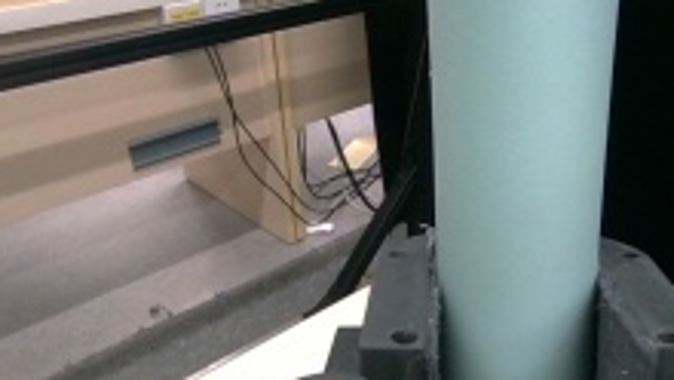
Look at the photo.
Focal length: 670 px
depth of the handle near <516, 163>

0.08 metres

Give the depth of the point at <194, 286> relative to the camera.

1.79 metres

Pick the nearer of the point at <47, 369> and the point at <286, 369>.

the point at <286, 369>

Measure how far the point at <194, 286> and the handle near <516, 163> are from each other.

1.77 metres

